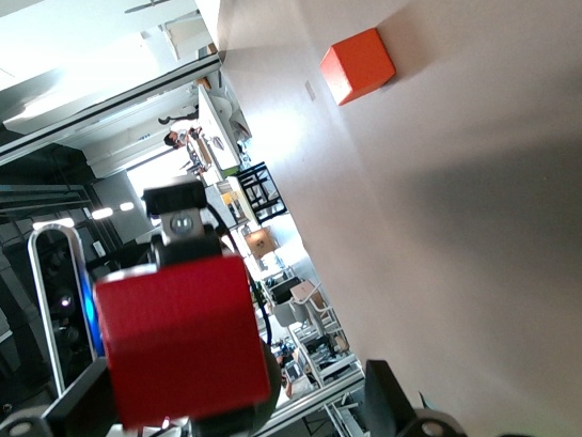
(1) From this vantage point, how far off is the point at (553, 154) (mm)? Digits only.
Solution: 271
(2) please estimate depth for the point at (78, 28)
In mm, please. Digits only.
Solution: 2519
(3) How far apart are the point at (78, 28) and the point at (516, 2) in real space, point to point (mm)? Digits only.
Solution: 2907
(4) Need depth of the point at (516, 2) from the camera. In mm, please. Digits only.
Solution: 246
